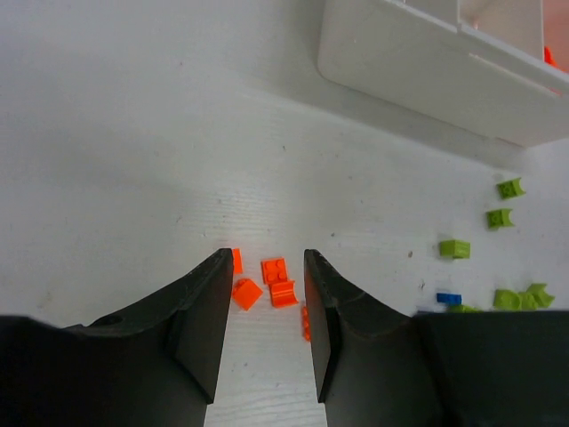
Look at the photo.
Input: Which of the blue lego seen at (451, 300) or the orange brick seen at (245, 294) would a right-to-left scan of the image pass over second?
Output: The orange brick.
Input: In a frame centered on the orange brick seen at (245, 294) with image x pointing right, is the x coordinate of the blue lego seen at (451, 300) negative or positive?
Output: Positive.
